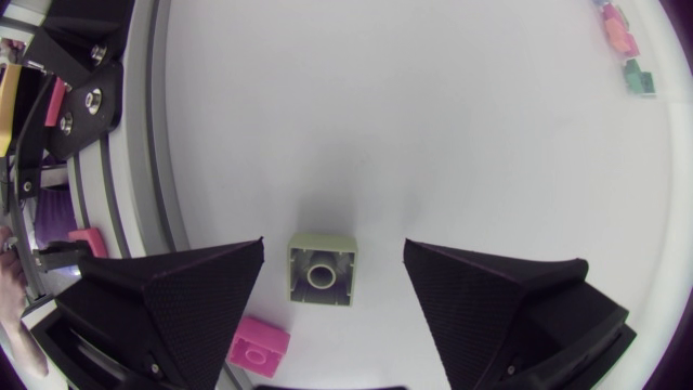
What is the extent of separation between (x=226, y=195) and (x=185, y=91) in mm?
69

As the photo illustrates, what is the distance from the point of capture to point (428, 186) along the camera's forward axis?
124mm

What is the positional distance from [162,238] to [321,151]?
0.328 feet

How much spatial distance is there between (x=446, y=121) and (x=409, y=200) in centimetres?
4.7

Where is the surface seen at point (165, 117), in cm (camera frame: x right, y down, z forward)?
(-10.6, -4.0, 12.1)

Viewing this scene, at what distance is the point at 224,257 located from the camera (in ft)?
0.23

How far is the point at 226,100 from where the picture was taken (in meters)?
0.12

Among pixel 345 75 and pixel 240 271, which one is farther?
pixel 345 75

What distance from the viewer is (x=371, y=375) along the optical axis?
0.458 ft

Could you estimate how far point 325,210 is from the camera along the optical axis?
0.13 m

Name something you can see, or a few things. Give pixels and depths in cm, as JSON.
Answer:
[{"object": "pale green brick", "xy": [323, 270], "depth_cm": 10.6}, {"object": "pink brick", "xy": [258, 346], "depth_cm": 11.6}]

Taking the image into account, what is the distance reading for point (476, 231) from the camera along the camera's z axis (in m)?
0.13

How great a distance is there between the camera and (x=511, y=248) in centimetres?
12.8

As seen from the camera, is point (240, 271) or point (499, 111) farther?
point (499, 111)

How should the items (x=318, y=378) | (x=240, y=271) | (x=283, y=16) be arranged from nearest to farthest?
(x=240, y=271)
(x=283, y=16)
(x=318, y=378)

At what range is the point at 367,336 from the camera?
13.5 cm

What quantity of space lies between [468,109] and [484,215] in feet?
0.20

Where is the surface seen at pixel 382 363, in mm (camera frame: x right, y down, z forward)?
(33, 128, 138)
